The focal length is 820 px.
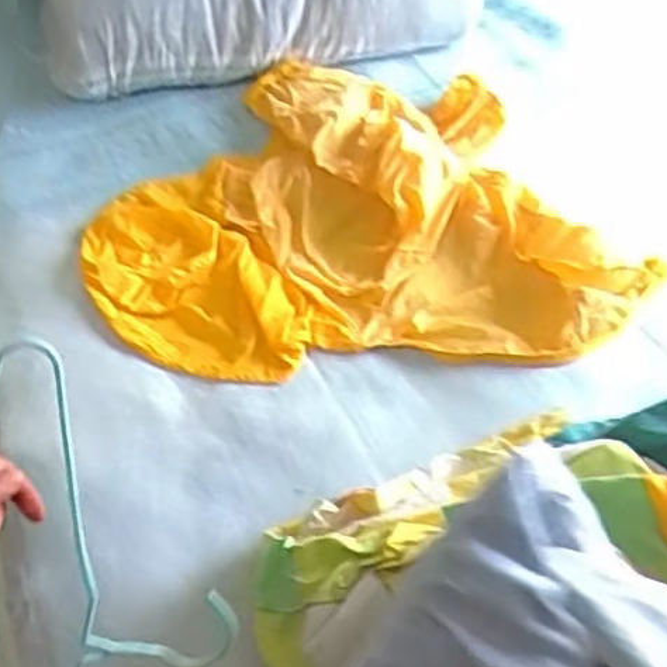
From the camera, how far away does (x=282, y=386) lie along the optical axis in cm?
87.5

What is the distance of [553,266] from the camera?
0.90 metres

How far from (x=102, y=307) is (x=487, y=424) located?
1.480 ft

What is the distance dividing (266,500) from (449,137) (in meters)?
0.56

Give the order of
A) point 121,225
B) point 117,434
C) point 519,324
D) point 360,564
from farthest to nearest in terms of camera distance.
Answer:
1. point 121,225
2. point 519,324
3. point 117,434
4. point 360,564

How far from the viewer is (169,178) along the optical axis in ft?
3.48

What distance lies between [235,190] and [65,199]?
245 mm

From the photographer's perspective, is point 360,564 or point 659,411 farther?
point 659,411

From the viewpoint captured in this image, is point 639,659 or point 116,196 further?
point 116,196

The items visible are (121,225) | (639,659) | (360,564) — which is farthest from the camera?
(121,225)

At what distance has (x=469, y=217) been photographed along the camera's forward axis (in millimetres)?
975

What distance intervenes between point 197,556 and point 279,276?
1.128ft

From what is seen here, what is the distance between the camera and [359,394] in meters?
0.87

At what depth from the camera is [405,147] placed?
3.291 ft

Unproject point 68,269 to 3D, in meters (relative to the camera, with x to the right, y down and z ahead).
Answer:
(-0.313, -0.075, 0.978)

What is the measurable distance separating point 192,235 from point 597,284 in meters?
0.47

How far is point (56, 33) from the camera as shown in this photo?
122.3 centimetres

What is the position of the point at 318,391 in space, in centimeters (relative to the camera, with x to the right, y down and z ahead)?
(-1.6, 6.2, 87.7)

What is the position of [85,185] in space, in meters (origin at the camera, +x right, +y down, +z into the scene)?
(-0.334, -0.199, 1.117)

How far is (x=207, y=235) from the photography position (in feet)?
3.27

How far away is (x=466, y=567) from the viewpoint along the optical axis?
0.51 m

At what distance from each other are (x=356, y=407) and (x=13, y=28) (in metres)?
0.89

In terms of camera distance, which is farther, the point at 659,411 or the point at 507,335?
the point at 507,335
